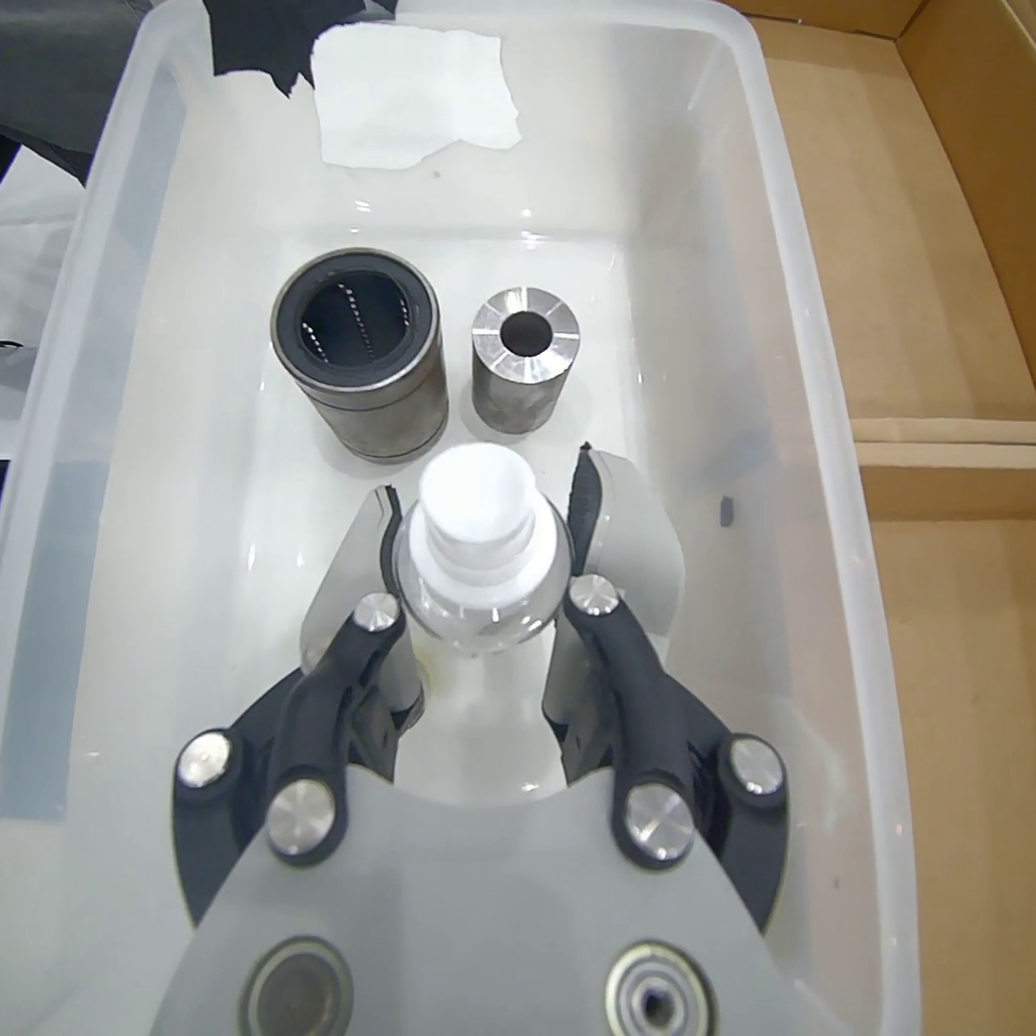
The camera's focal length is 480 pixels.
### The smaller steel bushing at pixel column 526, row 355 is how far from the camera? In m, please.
0.179 m.

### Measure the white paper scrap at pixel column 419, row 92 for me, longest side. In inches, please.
2.8 in.

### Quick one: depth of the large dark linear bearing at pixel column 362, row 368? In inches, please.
5.5 in.

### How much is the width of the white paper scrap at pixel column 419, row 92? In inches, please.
1.8 in.

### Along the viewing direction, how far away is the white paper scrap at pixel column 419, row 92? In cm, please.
16.9 cm.

